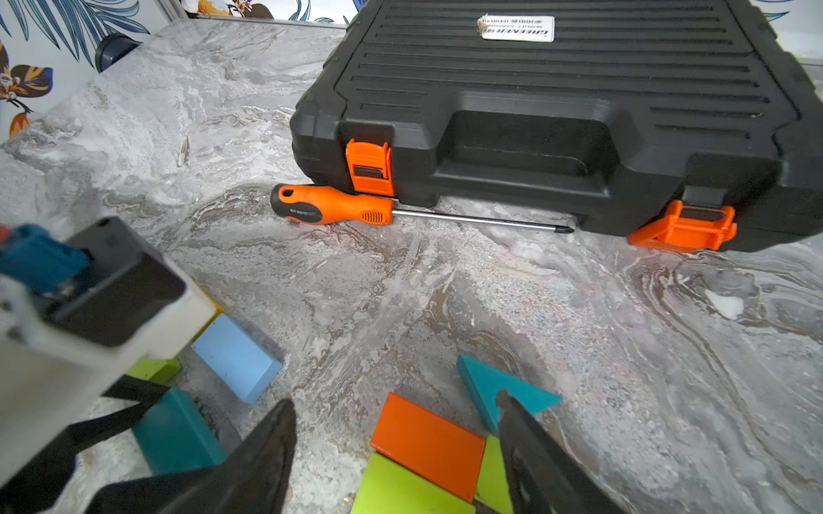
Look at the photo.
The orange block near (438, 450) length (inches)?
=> About 2.4in.
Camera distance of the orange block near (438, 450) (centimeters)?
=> About 16.1cm.
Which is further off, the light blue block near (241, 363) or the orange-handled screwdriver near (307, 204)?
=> The orange-handled screwdriver.
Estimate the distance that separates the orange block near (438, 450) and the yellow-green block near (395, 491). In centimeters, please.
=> About 2.9cm.
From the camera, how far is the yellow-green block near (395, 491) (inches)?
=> About 6.0in.
